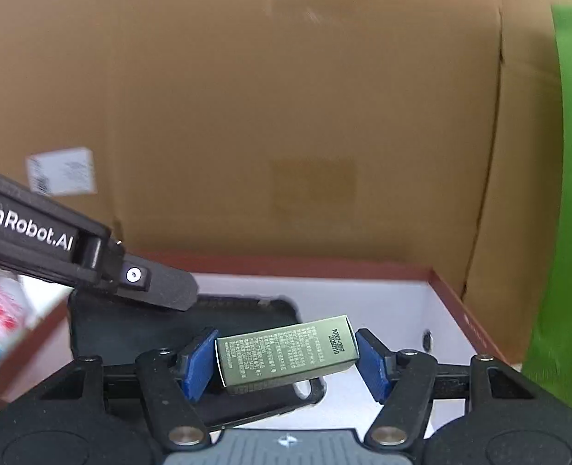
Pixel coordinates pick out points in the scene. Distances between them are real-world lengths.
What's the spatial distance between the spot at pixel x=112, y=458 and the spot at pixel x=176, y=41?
Just about 10.7 inches.
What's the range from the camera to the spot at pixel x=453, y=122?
That's 10.0 inches.
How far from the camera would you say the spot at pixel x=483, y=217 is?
About 11.1 inches.
